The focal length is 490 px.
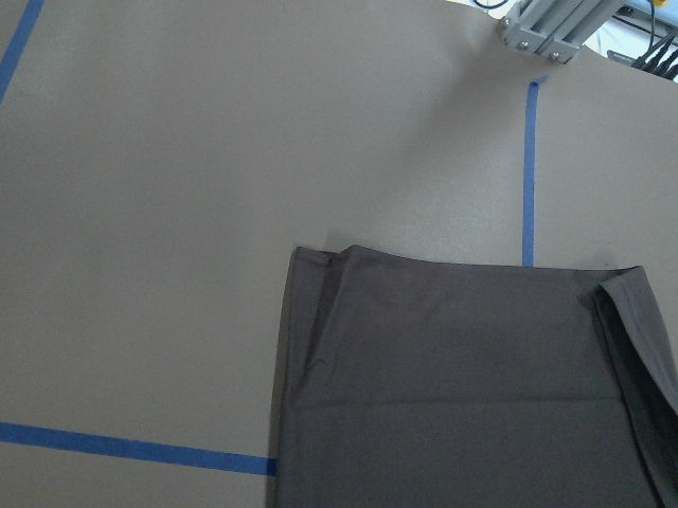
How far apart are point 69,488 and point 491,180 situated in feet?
1.18

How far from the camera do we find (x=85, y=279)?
30.7 cm

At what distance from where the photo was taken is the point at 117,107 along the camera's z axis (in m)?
0.34

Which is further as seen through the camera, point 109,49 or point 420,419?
point 109,49

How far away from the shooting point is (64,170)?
1.057ft

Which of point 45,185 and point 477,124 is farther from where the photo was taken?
point 477,124

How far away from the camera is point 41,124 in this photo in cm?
32.7

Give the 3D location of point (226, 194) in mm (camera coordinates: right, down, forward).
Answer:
(-79, -44, 345)

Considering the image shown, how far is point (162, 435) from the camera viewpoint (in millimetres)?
293

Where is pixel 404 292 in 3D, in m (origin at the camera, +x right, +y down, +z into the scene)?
(0.047, 0.026, 0.356)

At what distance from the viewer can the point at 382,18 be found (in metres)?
0.42

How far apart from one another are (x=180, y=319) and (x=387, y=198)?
17.3 cm

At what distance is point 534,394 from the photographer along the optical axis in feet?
1.18

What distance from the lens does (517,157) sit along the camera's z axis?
41.8cm

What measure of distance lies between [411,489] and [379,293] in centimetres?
13.0

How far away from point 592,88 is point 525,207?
156mm

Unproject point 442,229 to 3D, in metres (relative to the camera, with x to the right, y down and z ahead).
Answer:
(0.079, -0.021, 0.380)

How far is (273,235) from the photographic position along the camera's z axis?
0.34 m

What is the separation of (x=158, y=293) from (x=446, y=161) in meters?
0.24

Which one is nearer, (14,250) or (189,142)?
(14,250)

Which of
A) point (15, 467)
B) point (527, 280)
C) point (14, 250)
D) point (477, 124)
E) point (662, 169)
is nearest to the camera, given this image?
point (15, 467)

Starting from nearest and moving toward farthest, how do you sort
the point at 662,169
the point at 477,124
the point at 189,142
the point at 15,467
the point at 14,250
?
the point at 15,467
the point at 14,250
the point at 189,142
the point at 477,124
the point at 662,169

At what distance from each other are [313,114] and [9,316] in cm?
24.5
